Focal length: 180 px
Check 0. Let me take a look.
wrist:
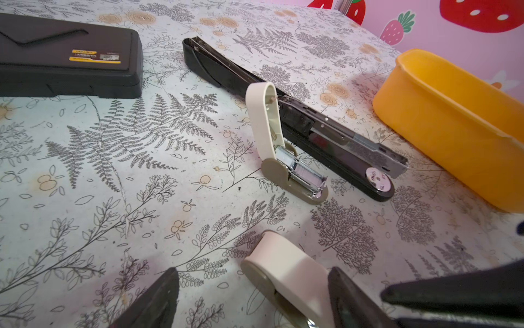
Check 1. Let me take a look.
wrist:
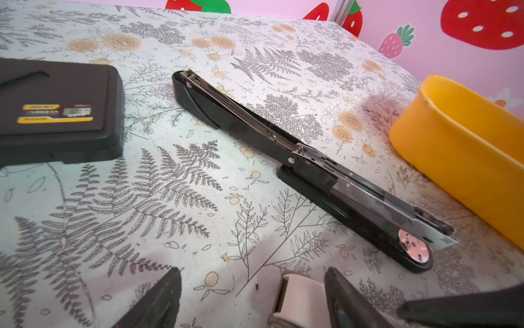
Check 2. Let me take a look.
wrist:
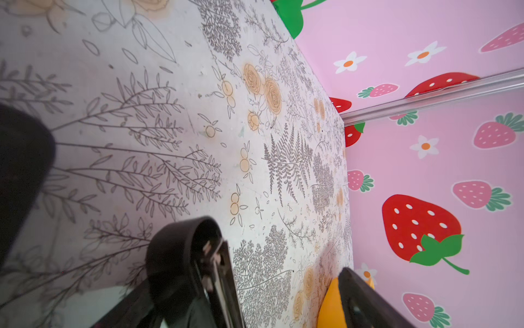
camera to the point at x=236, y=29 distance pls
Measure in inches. roughly 6.6 in
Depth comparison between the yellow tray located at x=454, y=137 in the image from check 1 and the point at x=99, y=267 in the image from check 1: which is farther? the yellow tray located at x=454, y=137 in the image from check 1
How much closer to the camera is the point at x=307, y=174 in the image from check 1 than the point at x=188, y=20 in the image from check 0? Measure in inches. 5.9 in
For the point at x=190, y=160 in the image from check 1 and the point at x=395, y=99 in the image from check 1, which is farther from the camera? the point at x=395, y=99 in the image from check 1
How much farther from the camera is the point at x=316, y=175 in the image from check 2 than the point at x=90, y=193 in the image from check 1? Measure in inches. 7.8 in
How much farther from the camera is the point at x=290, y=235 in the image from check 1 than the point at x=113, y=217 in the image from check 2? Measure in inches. 2.6 in
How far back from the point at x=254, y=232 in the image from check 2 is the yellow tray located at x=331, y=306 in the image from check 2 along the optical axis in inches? roughly 4.2 in
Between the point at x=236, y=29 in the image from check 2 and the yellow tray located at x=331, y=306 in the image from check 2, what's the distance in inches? roughly 13.9 in
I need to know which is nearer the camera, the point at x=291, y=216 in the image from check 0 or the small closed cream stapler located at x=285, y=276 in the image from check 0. the small closed cream stapler located at x=285, y=276 in the image from check 0
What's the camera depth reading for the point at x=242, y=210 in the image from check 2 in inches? roughly 6.1 in
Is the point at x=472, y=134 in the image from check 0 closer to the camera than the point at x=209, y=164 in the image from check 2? no
